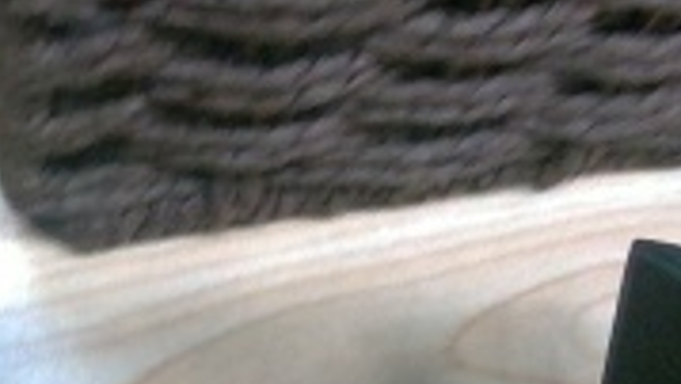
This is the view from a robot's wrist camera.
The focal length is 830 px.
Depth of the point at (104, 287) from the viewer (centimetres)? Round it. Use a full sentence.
Measured from the camera, the point at (104, 287) is 12 cm away.
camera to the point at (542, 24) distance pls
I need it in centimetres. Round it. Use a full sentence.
The camera is separated from the point at (542, 24) by 11 cm.
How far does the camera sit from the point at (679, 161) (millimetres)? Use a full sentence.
The point at (679, 161) has a depth from the camera of 150 mm.
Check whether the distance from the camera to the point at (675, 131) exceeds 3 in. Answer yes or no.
Yes.
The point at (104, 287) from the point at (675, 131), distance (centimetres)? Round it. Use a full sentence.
Going straight from the point at (104, 287) to the point at (675, 131) covers 9 cm.
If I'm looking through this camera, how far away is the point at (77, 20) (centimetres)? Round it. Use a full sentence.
The estimated depth of the point at (77, 20) from the camera is 9 cm.
